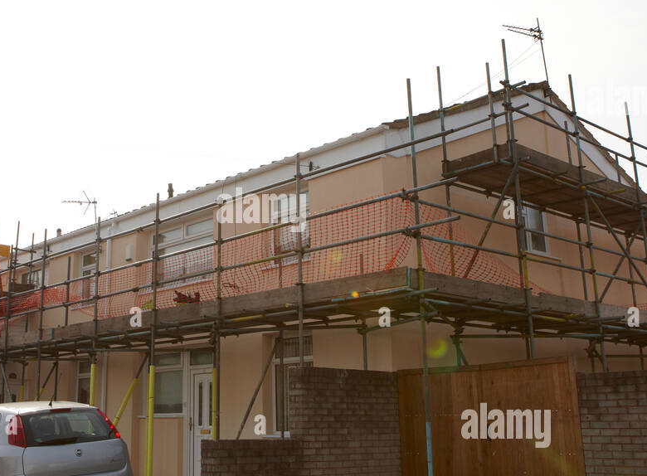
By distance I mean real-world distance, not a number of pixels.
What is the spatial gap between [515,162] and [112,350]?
7.91 metres

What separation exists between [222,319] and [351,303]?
2381 mm

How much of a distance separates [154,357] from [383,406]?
185 inches

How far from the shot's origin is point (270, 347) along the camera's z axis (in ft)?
41.5

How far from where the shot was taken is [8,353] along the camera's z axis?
53.1 feet

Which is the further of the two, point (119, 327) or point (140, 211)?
point (140, 211)

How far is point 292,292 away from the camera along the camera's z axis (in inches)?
396

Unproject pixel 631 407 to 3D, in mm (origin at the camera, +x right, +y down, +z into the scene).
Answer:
(3333, 1846, 8430)

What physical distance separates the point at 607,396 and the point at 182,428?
795cm

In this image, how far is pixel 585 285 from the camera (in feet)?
40.4

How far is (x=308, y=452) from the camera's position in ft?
30.1

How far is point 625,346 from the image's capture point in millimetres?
15623

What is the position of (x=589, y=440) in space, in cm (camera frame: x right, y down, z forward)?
(296, 227, 864)

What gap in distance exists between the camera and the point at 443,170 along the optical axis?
11.7 metres

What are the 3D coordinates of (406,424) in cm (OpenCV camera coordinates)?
(112, 253, 1027)

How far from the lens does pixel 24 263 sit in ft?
56.6

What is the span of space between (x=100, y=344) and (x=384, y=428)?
632 centimetres

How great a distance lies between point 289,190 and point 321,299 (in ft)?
13.2

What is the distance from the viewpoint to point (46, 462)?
24.8 ft

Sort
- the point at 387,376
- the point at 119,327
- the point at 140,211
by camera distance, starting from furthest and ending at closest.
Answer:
the point at 140,211, the point at 119,327, the point at 387,376

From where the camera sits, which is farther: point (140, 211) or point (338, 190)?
point (140, 211)

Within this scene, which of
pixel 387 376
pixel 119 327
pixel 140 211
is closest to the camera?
pixel 387 376
